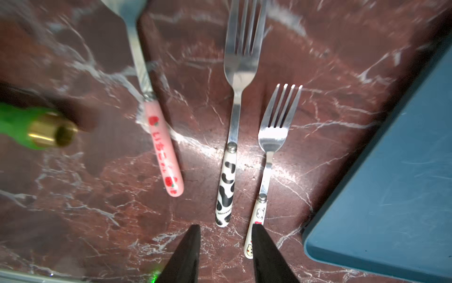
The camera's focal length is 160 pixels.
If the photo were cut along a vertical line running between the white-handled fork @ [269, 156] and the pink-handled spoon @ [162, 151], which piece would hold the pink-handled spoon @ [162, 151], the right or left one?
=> Left.
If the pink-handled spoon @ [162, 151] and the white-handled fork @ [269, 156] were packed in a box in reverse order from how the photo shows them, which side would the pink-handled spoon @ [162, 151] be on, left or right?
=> Right.
